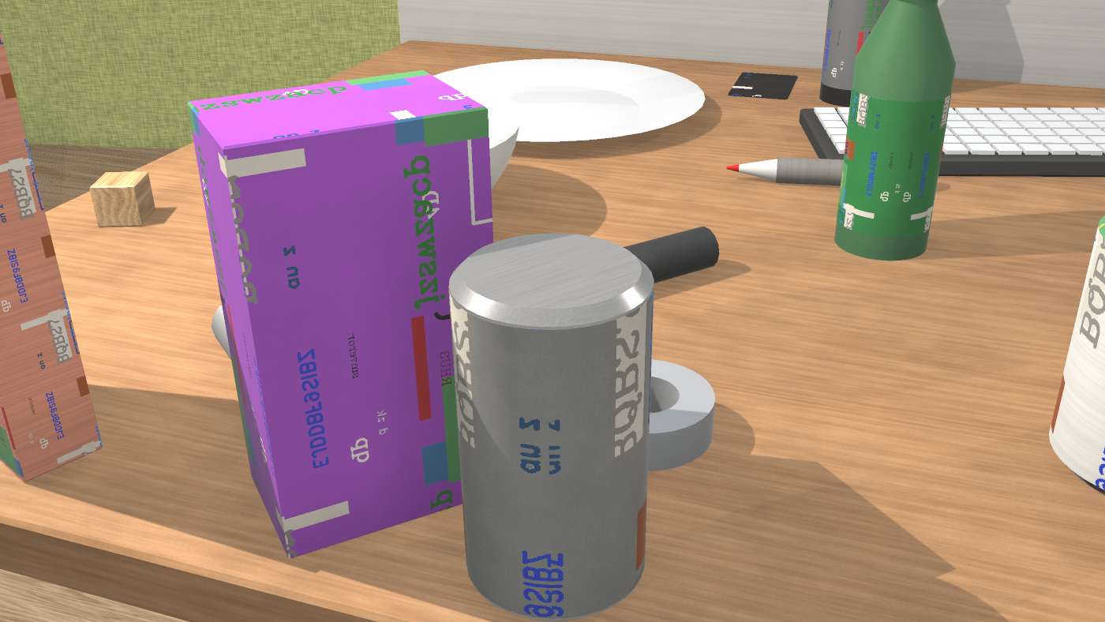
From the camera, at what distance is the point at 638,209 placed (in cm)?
71.6

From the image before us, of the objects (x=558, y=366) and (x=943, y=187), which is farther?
(x=943, y=187)

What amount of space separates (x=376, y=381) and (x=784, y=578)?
0.544 ft

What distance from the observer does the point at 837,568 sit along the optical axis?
39.0 centimetres

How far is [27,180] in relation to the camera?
0.41m

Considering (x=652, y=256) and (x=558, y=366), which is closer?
(x=558, y=366)

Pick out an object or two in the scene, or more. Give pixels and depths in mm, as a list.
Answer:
- plate (581, 96): 955 mm
- card (763, 85): 993 mm

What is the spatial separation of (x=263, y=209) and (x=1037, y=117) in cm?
70.1

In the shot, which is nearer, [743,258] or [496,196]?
[743,258]

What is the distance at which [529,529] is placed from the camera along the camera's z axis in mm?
346

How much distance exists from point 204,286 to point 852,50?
0.58 metres

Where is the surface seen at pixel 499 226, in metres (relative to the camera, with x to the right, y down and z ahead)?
(-0.035, -0.055, 0.692)

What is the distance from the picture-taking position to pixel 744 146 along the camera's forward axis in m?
0.83

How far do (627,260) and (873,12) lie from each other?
645 mm

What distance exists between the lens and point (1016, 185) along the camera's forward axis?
2.456 feet

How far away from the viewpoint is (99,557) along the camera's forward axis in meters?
0.41

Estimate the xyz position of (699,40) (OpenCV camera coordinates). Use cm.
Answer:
(15.0, -27.6, 107.9)

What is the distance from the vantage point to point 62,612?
173.2 cm
